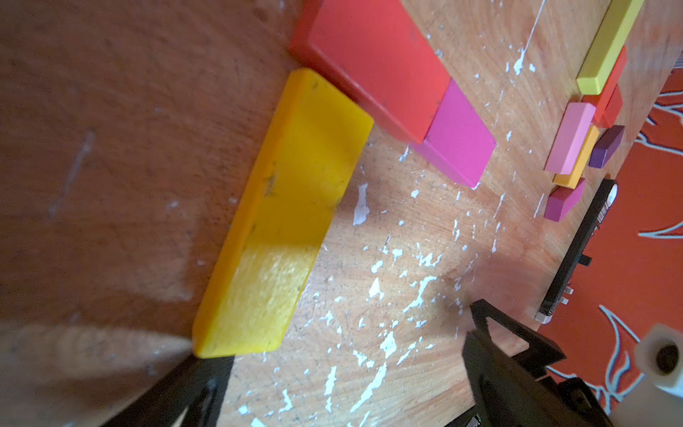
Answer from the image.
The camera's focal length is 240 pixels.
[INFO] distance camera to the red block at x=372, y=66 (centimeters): 7.8
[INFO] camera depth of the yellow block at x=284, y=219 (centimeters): 7.8
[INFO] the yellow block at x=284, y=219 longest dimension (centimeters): 9.0
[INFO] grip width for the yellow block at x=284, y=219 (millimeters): 30
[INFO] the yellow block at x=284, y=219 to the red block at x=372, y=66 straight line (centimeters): 5.4
